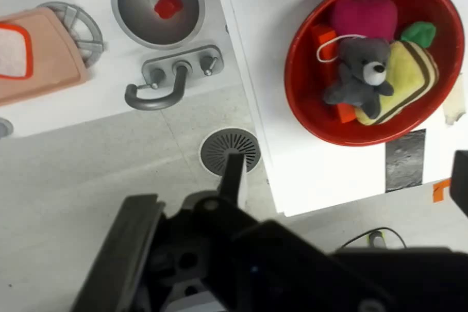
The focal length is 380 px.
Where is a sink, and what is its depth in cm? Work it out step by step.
Pixel: (123, 26)
Opposite edges: (111, 4), (204, 4)
Size in pixels = 204 − 111 = 93 px
Physical size ≈ 16.2 cm
Distance from the camera = focal length × physical size / size in pixels = 380 × 16.2 / 93 = 66.2 cm
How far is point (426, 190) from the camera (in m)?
1.585
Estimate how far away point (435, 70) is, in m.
0.316
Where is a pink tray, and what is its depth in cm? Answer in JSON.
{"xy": [56, 64], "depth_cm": 69.2}
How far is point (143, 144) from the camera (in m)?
1.365
